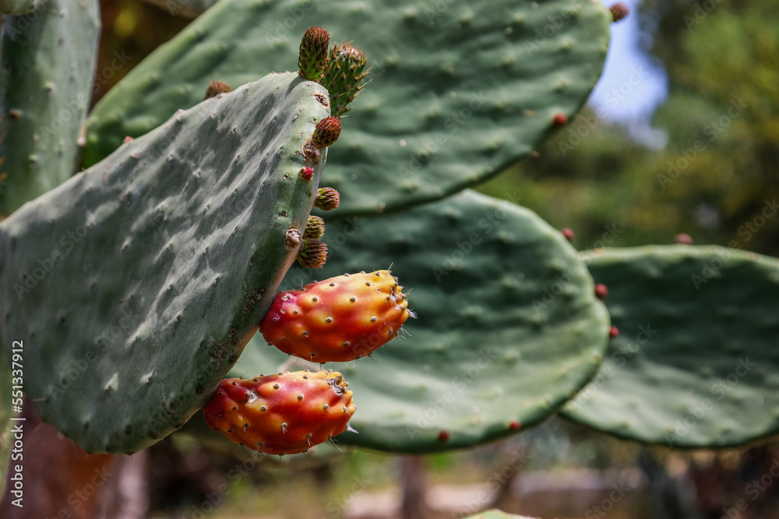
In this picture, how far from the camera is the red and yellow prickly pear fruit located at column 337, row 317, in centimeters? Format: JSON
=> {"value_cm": 47.6}
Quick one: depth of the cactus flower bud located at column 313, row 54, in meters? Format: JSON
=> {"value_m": 0.506}
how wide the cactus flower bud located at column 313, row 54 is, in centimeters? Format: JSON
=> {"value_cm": 1.3}
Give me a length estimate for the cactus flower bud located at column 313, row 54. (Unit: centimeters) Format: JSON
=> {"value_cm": 2.5}
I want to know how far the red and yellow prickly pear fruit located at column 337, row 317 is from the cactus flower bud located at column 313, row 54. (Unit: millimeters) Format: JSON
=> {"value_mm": 128}
